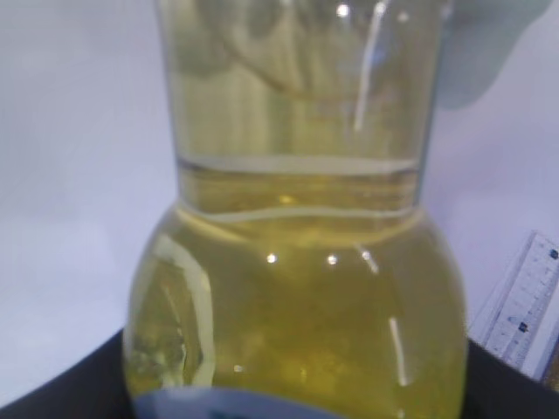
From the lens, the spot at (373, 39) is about 26 cm away.
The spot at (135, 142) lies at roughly 24 cm from the camera.
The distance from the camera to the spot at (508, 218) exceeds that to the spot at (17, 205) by 3 cm.
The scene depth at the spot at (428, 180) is 26 cm.
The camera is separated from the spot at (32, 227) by 23 cm.
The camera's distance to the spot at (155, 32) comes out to 24 cm.
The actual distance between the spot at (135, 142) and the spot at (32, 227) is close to 7 cm.
